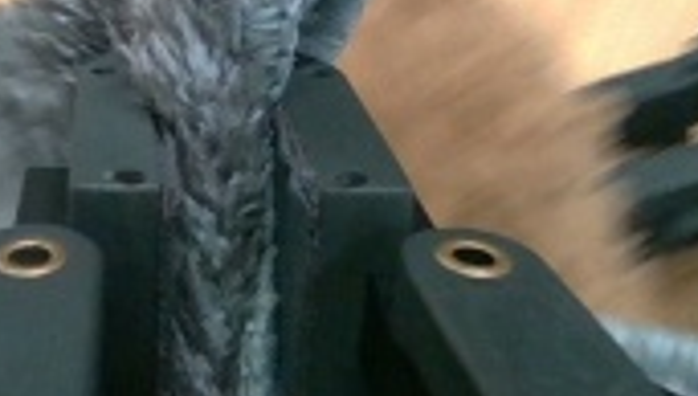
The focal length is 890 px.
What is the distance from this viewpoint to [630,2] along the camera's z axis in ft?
1.16

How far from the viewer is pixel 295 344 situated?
0.293 ft

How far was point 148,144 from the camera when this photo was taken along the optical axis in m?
0.09

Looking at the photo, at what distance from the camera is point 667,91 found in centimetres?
22.7

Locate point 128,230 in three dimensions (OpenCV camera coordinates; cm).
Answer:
(-2.1, 0.3, 8.3)

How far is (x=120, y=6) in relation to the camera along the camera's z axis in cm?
11.1

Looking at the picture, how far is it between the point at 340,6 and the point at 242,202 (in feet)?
0.14

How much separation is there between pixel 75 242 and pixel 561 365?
40 mm

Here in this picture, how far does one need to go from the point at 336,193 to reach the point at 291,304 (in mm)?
14

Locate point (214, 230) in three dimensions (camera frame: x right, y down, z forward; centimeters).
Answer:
(-1.4, 0.3, 9.4)

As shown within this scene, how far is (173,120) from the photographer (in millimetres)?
96

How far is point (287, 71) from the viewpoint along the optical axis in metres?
0.10

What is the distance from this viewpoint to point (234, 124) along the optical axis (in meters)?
0.10

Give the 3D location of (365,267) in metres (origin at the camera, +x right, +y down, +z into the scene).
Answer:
(0.001, 0.006, 0.087)

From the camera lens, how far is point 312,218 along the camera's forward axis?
84mm
